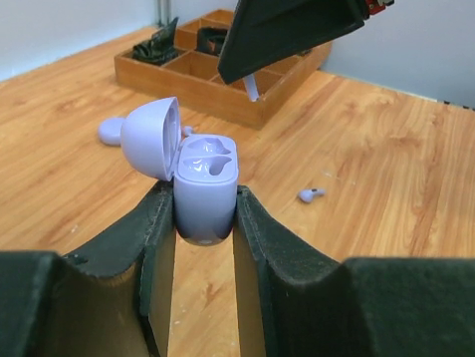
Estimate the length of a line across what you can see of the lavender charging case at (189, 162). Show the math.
True size ≈ 4.8 cm
Opposite edges: (147, 103), (232, 223)
Size in pixels = √((232 − 147)² + (223 − 103)²) = 147 px
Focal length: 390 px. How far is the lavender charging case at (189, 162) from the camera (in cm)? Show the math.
Distance = focal length × true size ÷ size in pixels = 390 × 4.8 ÷ 147 = 12.7 cm
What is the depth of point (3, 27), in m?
0.65
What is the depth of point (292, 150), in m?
0.50
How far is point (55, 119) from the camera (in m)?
0.55
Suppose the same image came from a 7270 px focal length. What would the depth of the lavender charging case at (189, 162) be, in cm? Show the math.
Distance = focal length × true size ÷ size in pixels = 7270 × 4.8 ÷ 147 = 237.4 cm
